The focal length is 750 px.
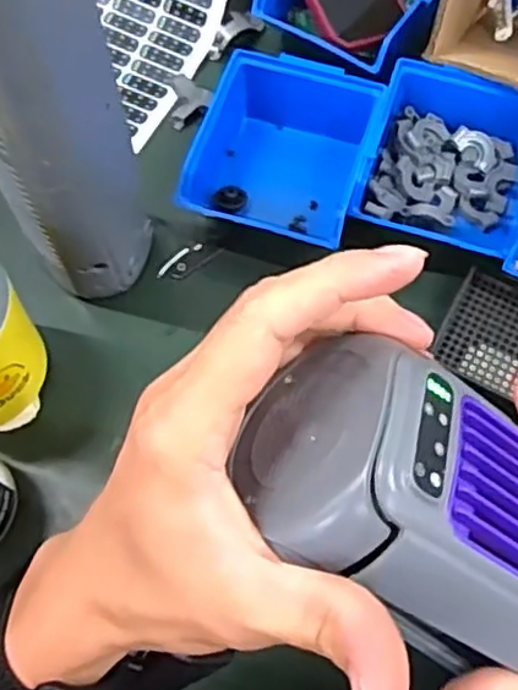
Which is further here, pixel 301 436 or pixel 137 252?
pixel 137 252

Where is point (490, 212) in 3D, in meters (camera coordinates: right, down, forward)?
(0.173, -0.099, 0.553)

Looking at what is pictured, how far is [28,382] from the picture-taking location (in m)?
0.48

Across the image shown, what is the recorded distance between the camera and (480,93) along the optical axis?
546 millimetres

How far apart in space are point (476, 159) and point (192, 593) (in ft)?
1.46

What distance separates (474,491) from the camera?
0.23 m

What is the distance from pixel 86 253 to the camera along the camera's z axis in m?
0.49

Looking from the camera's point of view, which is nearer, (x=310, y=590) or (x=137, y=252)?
(x=310, y=590)

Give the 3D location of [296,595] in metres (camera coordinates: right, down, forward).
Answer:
(0.011, 0.071, 0.213)

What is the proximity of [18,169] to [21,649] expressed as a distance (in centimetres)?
25.1

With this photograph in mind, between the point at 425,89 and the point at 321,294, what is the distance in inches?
15.71

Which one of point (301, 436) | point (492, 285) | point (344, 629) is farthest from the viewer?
point (492, 285)

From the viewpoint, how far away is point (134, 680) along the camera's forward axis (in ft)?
1.01

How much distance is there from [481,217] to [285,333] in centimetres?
38.2

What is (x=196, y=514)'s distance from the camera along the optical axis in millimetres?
224

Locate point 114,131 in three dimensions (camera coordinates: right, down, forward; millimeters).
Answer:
(-83, -123, 436)

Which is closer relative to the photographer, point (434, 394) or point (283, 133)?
point (434, 394)

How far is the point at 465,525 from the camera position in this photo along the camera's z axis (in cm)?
22.6

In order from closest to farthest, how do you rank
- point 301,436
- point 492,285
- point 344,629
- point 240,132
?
point 344,629 < point 301,436 < point 492,285 < point 240,132

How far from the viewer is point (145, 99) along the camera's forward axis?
0.62 m

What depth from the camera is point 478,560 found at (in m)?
0.22

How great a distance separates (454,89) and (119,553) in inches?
17.43

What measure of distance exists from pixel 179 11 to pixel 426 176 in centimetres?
25.9
